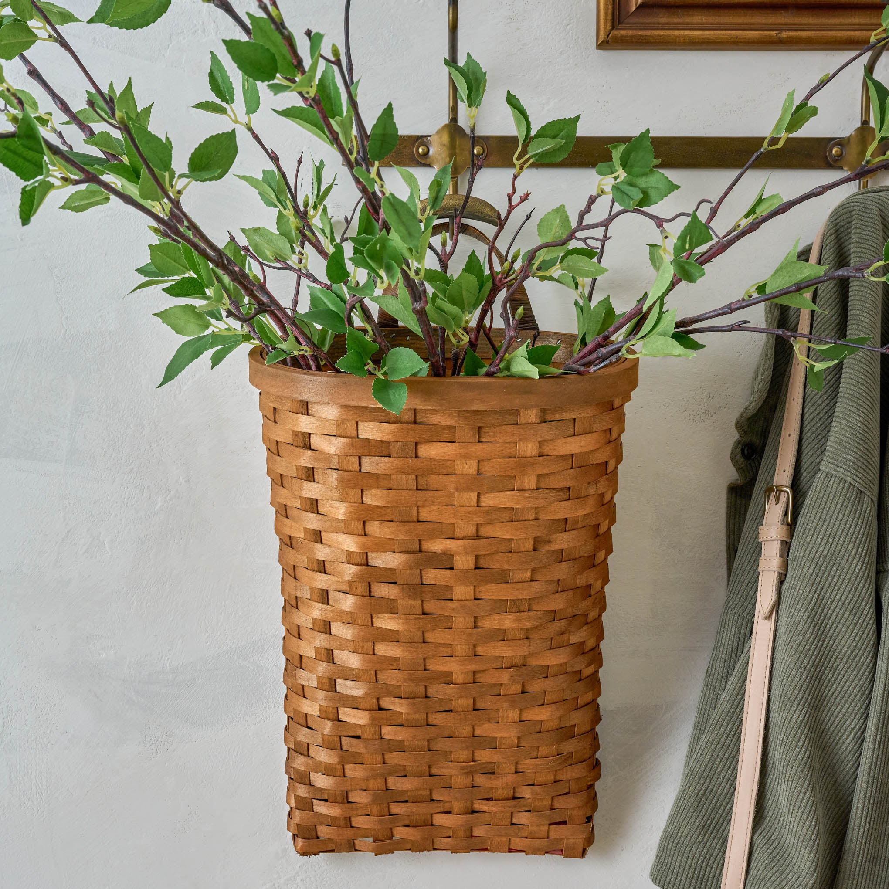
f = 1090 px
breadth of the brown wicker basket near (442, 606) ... 254 mm
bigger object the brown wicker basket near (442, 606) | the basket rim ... the brown wicker basket
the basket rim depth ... 798 mm
